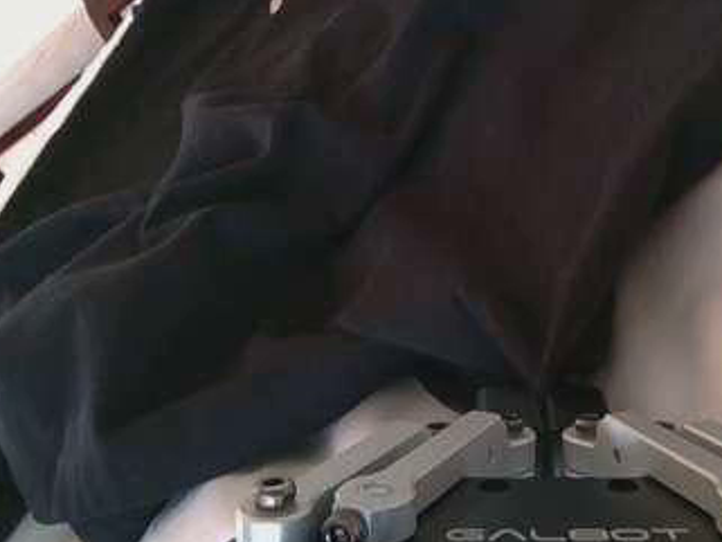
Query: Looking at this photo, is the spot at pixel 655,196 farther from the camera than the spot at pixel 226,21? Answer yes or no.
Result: no
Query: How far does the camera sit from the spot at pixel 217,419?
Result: about 26.3 centimetres
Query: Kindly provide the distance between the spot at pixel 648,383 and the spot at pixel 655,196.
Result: about 4.8 centimetres
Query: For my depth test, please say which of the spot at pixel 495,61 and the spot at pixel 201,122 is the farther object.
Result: the spot at pixel 201,122
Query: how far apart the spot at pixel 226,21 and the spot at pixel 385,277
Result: about 43.7 centimetres
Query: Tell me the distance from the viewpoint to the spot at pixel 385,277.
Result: about 25.9 centimetres
